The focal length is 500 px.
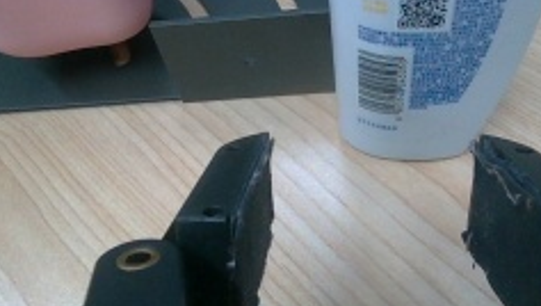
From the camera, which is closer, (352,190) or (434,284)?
(434,284)

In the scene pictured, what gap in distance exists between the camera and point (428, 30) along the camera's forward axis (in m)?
0.13

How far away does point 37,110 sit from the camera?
0.729ft

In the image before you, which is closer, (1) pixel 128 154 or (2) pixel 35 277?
(2) pixel 35 277

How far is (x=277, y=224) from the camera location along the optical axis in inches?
6.72

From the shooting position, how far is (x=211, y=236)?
7.3 centimetres

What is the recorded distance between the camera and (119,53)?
0.23 metres

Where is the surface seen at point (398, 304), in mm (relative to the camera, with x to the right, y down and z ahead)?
(39, 46, 147)

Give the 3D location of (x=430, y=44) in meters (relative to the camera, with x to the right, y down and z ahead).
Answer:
(0.043, -0.029, 0.131)

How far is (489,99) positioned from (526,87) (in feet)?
0.17

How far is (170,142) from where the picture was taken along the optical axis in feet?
0.66

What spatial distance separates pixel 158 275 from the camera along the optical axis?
67 mm

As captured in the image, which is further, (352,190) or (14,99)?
(14,99)

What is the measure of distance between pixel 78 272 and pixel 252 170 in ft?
0.36

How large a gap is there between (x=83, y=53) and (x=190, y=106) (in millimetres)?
66

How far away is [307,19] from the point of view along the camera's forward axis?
0.567ft

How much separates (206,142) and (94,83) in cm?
6.4
